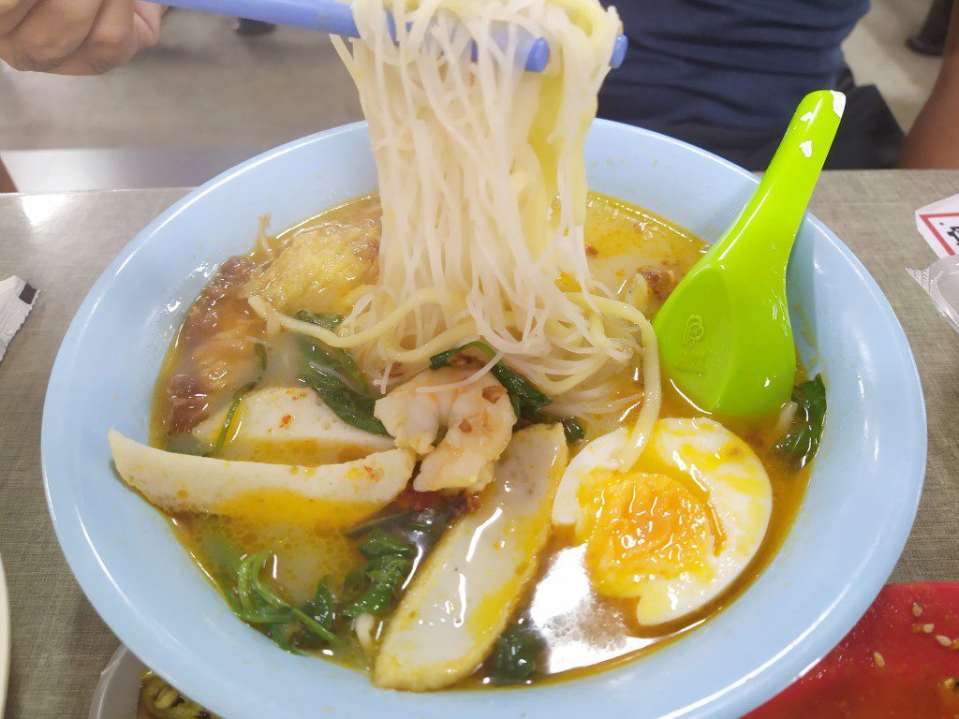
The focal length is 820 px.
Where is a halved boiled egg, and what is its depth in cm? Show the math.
Location: (668, 516)
Edge pixels: (580, 539), (771, 489)
Span in the image = sqrt((771 - 580)^2 + (539 - 489)^2) = 197 px
Physical span ≈ 4.8 cm
Depth = focal length * physical span / span in the image = 820 * 4.8 / 197 = 20.0 cm
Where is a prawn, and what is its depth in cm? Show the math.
Location: (461, 420)
Edge pixels: (394, 389), (497, 458)
Span in the image = sqrt((497 - 394)^2 + (458 - 389)^2) = 124 px
Physical span ≈ 3.2 cm
Depth = focal length * physical span / span in the image = 820 * 3.2 / 124 = 21.2 cm
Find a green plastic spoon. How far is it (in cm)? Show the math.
Location: (748, 283)
Edge pixels: (705, 409), (823, 90)
Span in the image = sqrt((823 - 705)^2 + (409 - 90)^2) = 340 px
Physical span ≈ 9.2 cm
Depth = focal length * physical span / span in the image = 820 * 9.2 / 340 = 22.2 cm
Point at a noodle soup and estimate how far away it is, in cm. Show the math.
Location: (410, 516)
Edge pixels: (161, 387), (780, 540)
Span in the image = sqrt((780 - 161)^2 + (540 - 387)^2) = 638 px
Physical span ≈ 17.0 cm
Depth = focal length * physical span / span in the image = 820 * 17.0 / 638 = 21.8 cm
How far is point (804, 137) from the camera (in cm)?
23.1
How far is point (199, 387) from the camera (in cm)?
22.8
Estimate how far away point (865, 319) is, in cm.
20.9
